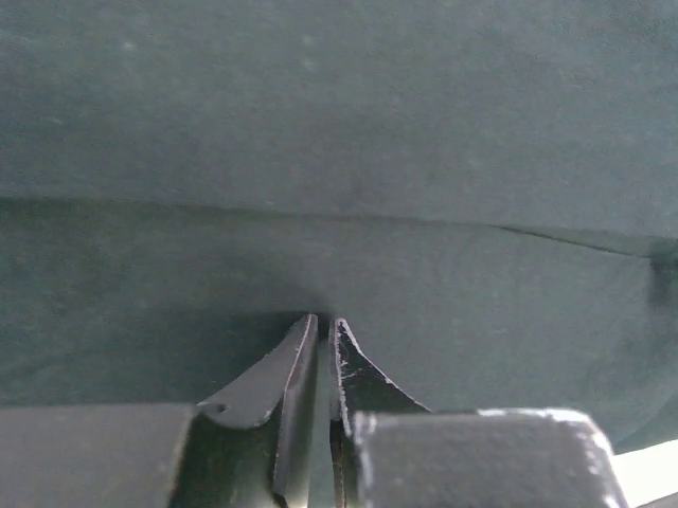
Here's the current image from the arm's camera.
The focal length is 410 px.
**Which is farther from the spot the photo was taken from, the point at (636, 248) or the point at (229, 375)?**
The point at (636, 248).

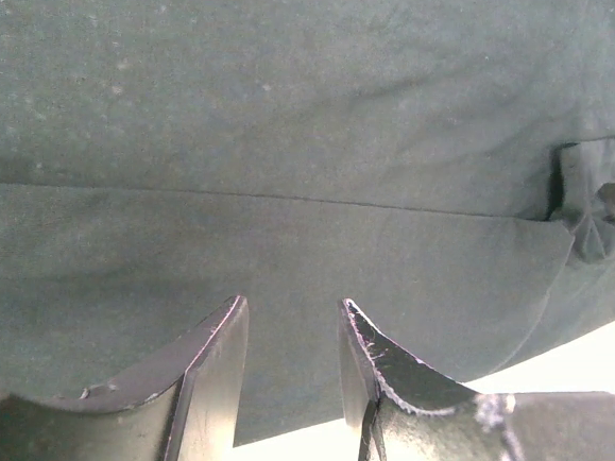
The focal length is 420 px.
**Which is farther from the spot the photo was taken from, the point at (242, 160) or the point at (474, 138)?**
The point at (474, 138).

